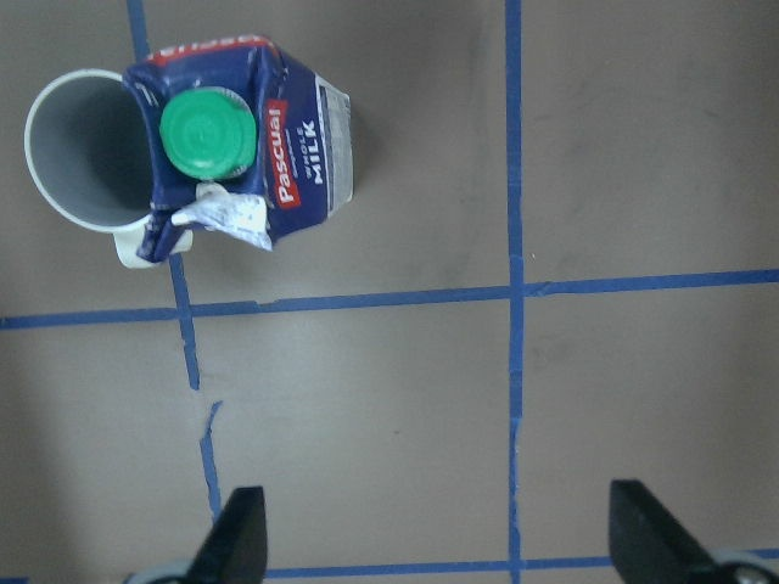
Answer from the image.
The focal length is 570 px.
Jaw opening for the green cap at (207, 124)?
A) 25.8 centimeters
B) 3.3 centimeters
C) 13.0 centimeters
D) 6.5 centimeters
B

Which one is deeper in the image, the cup at (85, 133) or the green cap at (207, 124)?
A) the cup
B) the green cap
A

